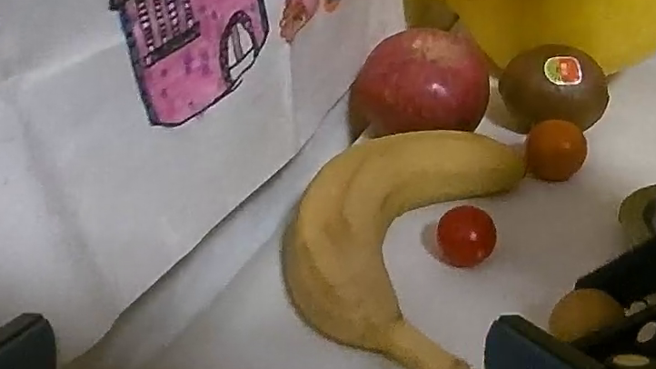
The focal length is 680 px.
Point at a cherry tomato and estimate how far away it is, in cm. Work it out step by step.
Location: (463, 234)
Edge pixels: (466, 205), (466, 267)
Span in pixels = 267 - 205 = 62 px
Physical span ~ 2.5 cm
Distance = focal length * physical span / span in pixels = 680 * 2.5 / 62 = 27.4 cm
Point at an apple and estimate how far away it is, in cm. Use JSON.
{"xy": [423, 78], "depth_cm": 32.7}
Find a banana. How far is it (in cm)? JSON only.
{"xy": [337, 279], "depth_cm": 22.9}
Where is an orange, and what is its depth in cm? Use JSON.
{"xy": [554, 144], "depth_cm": 31.8}
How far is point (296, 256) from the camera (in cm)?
24.0
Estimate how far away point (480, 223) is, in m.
0.262
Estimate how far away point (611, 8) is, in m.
0.352
